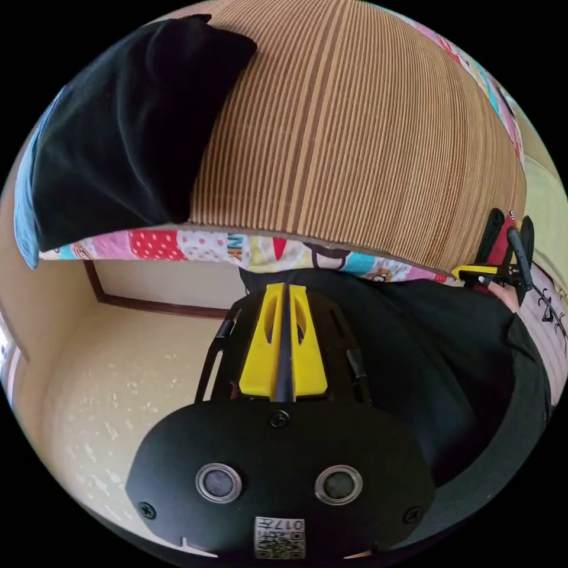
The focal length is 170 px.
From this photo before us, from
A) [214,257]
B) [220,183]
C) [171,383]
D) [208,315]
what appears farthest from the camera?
[208,315]

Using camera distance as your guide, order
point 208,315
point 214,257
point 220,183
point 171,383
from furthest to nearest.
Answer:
point 208,315 > point 171,383 > point 214,257 > point 220,183

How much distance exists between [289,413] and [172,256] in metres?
0.35

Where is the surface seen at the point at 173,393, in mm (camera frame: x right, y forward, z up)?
(-658, 723, -598)

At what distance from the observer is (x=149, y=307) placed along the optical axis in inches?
42.78

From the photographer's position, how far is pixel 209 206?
23.2 cm

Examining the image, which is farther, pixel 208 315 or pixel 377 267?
pixel 208 315

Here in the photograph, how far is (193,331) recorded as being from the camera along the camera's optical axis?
3.483 feet

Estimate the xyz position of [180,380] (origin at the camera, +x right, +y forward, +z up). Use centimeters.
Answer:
(-63.8, 79.6, -53.6)

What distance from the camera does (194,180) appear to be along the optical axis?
0.663 feet

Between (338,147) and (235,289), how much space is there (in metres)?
1.06

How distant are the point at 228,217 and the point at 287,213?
9.7 cm

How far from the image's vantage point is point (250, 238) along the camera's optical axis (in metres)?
0.27

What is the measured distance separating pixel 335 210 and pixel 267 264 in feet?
0.52

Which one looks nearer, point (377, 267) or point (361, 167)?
point (361, 167)

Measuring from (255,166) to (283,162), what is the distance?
0.140 feet

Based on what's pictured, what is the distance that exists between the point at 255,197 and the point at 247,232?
59 millimetres

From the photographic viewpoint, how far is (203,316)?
1.16 metres

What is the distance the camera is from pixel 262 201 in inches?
9.50

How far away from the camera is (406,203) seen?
0.26m

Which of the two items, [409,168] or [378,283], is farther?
[378,283]

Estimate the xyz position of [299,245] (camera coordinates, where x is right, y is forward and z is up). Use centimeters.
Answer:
(2.1, 29.0, 8.0)

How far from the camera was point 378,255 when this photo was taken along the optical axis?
32.4cm
